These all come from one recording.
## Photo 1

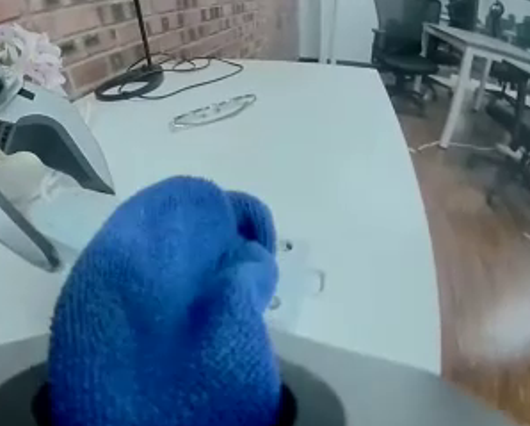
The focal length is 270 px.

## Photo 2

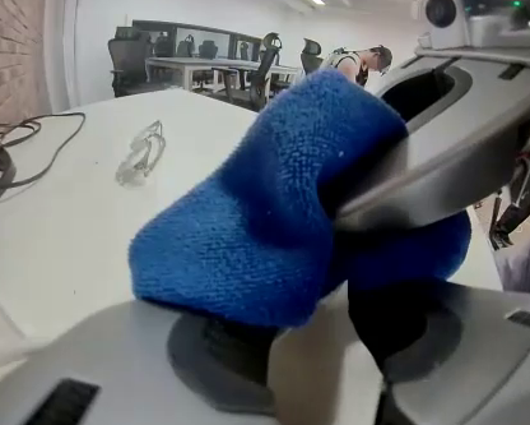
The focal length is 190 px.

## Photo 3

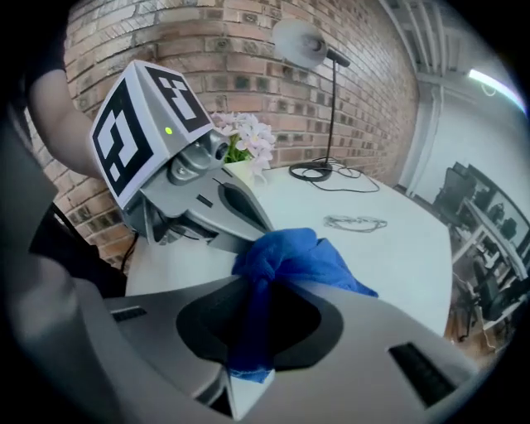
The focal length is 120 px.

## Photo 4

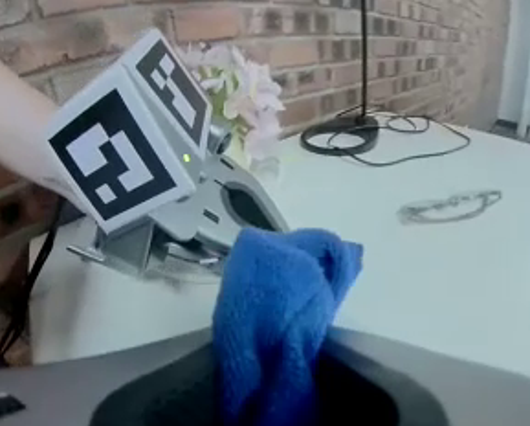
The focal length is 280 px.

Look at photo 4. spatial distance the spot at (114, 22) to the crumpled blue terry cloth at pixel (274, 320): 39.1 cm
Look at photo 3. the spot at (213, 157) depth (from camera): 10.1 cm
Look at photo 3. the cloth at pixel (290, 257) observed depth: 10.7 cm
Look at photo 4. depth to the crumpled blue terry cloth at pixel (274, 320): 7.8 cm
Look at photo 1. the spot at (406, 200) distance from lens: 25.1 cm
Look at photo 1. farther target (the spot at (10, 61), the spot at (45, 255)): the spot at (10, 61)
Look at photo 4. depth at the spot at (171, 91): 12.7 cm
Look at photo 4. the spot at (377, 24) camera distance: 60.0 cm
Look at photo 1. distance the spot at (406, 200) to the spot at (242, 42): 146.5 cm
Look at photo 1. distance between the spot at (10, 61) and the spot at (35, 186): 18.1 cm
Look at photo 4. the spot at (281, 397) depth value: 7.3 cm
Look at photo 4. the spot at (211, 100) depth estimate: 30.0 cm
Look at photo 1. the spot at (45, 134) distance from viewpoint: 14.4 cm
